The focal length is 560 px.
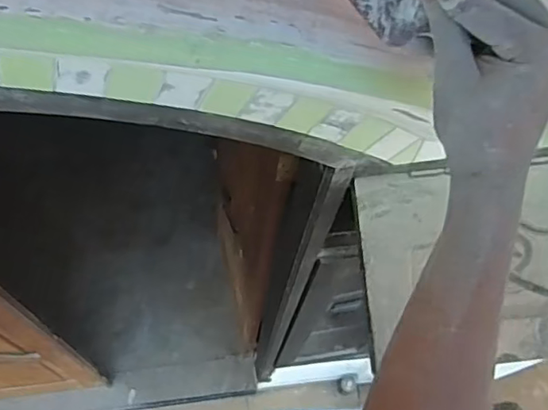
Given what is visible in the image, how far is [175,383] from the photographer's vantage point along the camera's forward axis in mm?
2734

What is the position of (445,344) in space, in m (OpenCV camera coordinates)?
(0.106, 0.088, 0.373)

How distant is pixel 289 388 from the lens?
2.661m

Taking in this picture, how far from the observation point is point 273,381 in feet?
8.667

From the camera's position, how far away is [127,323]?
279.8 cm

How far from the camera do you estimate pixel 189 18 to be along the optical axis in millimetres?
360

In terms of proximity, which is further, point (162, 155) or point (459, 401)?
point (162, 155)

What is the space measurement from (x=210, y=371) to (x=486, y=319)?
2549 millimetres

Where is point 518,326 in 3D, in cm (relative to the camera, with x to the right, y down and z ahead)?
(36.0, 18.1, 89.6)

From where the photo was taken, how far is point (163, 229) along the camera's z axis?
112.55 inches

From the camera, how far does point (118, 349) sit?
9.083ft

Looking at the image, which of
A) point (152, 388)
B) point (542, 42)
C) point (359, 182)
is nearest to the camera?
point (542, 42)

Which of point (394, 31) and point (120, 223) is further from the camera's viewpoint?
point (120, 223)

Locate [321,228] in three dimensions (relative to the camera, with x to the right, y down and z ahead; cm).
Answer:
(7.9, 4.1, 99.7)

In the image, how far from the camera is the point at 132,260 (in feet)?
9.333

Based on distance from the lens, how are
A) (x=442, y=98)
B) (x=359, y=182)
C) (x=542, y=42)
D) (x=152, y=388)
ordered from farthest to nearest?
(x=152, y=388), (x=359, y=182), (x=442, y=98), (x=542, y=42)

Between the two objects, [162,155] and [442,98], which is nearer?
[442,98]

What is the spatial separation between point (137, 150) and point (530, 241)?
222.5cm

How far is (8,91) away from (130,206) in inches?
93.13

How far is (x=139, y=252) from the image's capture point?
2.846 metres

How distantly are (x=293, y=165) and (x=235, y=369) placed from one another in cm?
194.4

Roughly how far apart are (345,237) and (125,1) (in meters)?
0.812

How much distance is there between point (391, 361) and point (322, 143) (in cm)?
37.7
